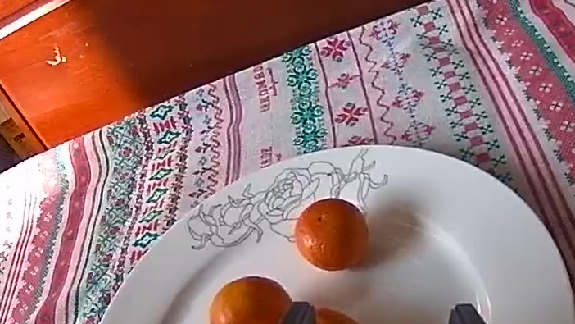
To get to the white plate at (452,239) in this view, which way must the orange at (329,228) slide, left or right?
A. right
B. left
-> A. right
if the fingers only open to 5 cm, is the orange at (329,228) too wide for them?
A. No
B. Yes
-> A. No
